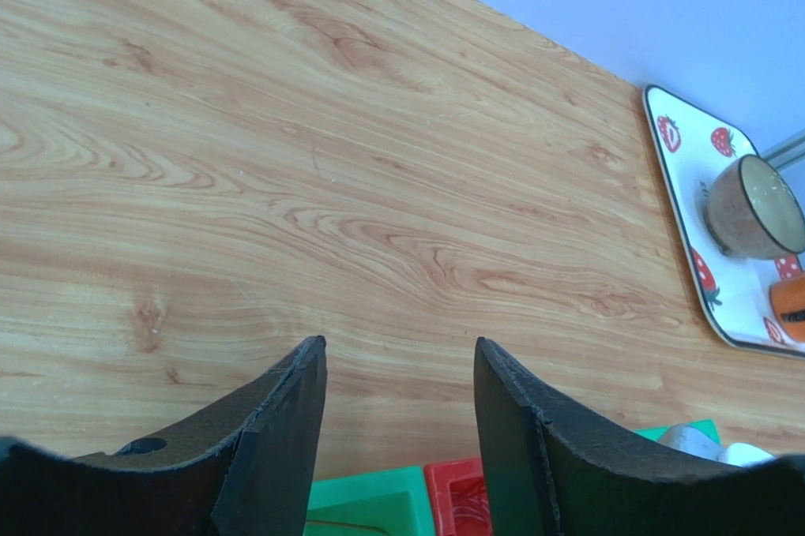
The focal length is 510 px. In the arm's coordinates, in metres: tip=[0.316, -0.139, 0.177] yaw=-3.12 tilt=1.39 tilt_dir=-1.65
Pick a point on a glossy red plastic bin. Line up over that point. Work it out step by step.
Glossy red plastic bin: at (456, 484)
Going straight down, the gripper lands at: (252, 447)
Offset right in the picture ≈ 0.082 m
Offset up in the picture ≈ -0.021 m
Picture right, in the arm's axes = (cos(yaw), sin(yaw)) = (cos(-3.12), sin(-3.12)) = (-1.000, -0.022)
Picture up, in the arm's axes = (-sin(yaw), cos(yaw)) = (0.022, -1.000)
Move = offset right · picture right + offset up · picture up = 0.082 · (-1.000, -0.022) + (-0.021) · (0.022, -1.000) = (-0.082, 0.019) m
Target = tip + move = (0.316, -0.139) + (-0.082, 0.019) = (0.234, -0.120) m
Length of the move = √((-0.082)² + 0.019²) = 0.084 m
Lined up before the move (within 0.02 m)? 0.084 ≥ 0.02, so no
